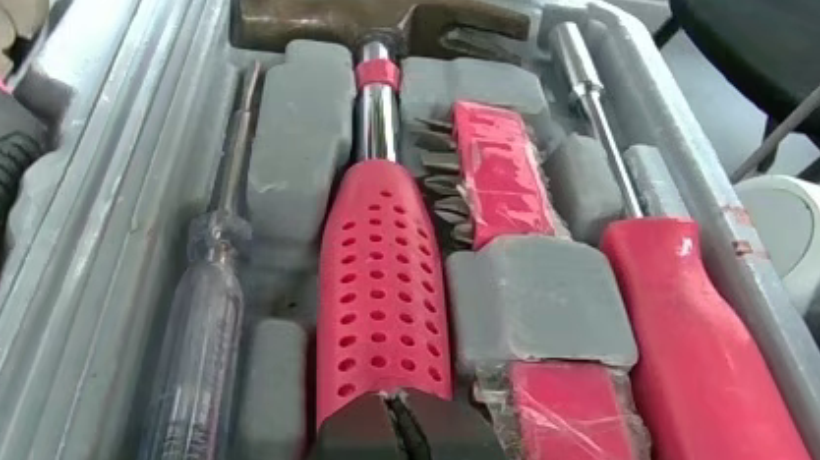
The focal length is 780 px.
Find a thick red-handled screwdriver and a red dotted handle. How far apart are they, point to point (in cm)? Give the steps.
Thick red-handled screwdriver: at (732, 437), depth ~ 10.7 cm
Red dotted handle: at (378, 287), depth ~ 12.1 cm
Difference in the image plane ~ 5.2 cm
Depth difference = 12.1 - 10.7 = 1.4 cm
Total distance = sqrt(difference in the image plane**2 + depth difference**2) = sqrt(5.2**2 + 1.4**2) = 5.4 cm
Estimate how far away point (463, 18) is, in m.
0.20
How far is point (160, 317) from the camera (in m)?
0.11
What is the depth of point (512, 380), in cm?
11.3
